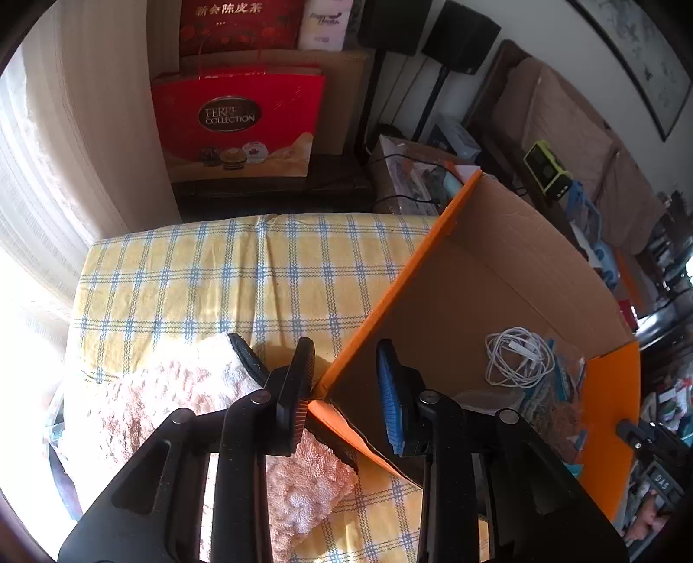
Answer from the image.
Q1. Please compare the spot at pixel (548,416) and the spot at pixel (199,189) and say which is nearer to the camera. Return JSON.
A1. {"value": "spot at pixel (548,416)"}

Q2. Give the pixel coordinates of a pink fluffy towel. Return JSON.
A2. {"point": [160, 393]}

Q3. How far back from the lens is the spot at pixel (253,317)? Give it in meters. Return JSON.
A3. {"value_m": 0.197}

